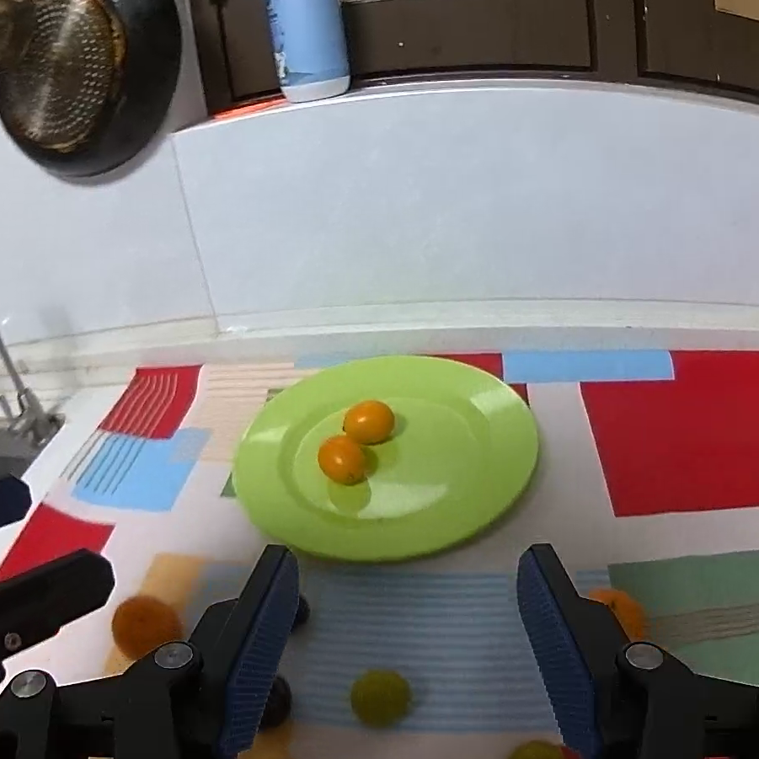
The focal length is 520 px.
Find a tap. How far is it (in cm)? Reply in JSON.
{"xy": [28, 419], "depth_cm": 44.9}
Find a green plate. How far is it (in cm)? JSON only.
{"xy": [458, 458], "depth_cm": 36.4}
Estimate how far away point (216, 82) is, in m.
0.398
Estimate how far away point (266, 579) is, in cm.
10.3
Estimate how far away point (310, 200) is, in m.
0.406
